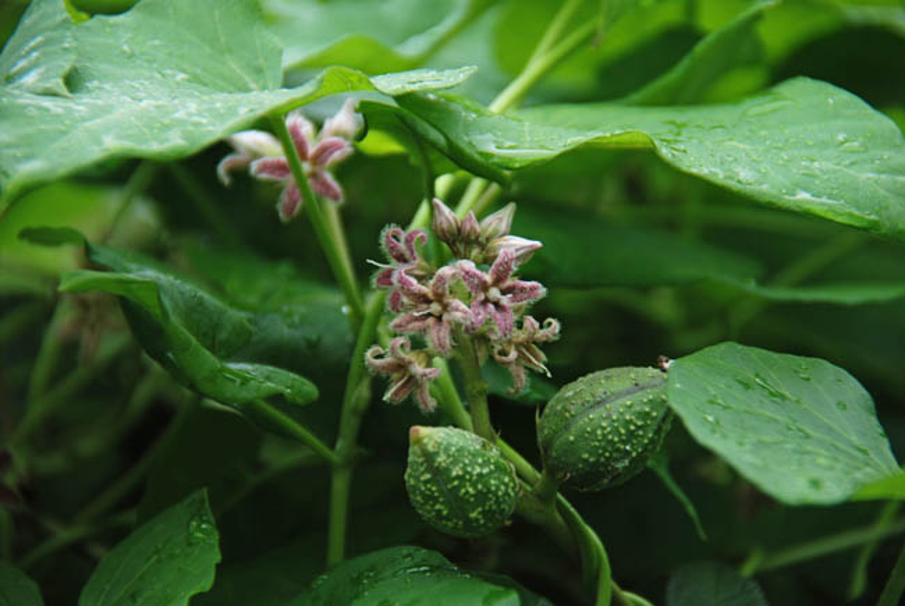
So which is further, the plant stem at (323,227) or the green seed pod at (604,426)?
It's the plant stem.
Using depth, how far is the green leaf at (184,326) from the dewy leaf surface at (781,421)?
Roughly 0.127 m.
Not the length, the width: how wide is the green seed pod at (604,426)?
It measures about 0.023 m.
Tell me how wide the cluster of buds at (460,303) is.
It's about 0.044 m across.
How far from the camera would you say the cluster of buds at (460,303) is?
0.249 m from the camera.
